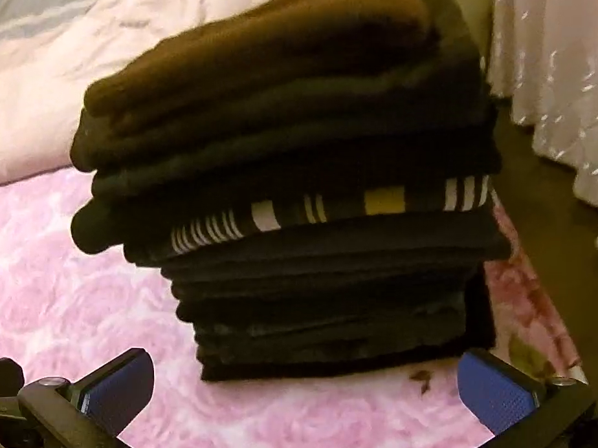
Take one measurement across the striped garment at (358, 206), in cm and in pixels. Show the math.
True size ≈ 26.9 cm
Edges: (168, 237), (489, 186)
Size in pixels = √((489 - 168)² + (237 - 186)²) = 325 px
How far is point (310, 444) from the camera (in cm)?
46.9
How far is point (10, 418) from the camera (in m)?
0.08
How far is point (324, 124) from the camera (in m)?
0.32
